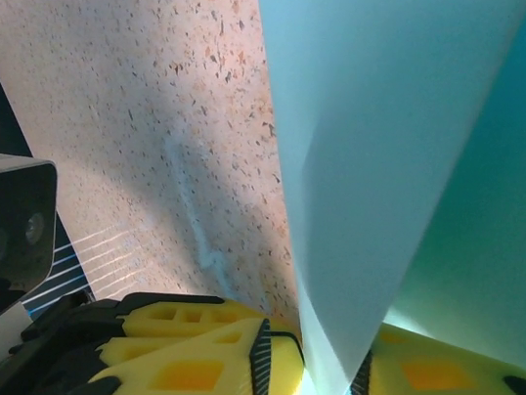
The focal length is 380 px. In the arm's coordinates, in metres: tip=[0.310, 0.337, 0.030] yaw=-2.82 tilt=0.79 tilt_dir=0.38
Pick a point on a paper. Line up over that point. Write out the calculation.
Paper: at (385, 46)
Where the gripper would land: (326, 322)
Error right in the image: about 0.003 m
Error up in the image: about 0.065 m
Image right, in the arm's axes = (cos(yaw), sin(yaw)) = (cos(-2.82), sin(-2.82)) = (-0.949, -0.316)
Image up, in the arm's axes = (-sin(yaw), cos(yaw)) = (0.316, -0.949)
Move = error right * image right + error up * image up = 0.003 * (-0.949, -0.316) + 0.065 * (0.316, -0.949) = (0.018, -0.063) m
New position = tip + move = (0.310, 0.337) + (0.018, -0.063) = (0.328, 0.274) m
Distance to move = sqrt(0.018^2 + (-0.063)^2) = 0.066 m
Lined up before the move (within 0.02 m)? 0.066 >= 0.02, so no
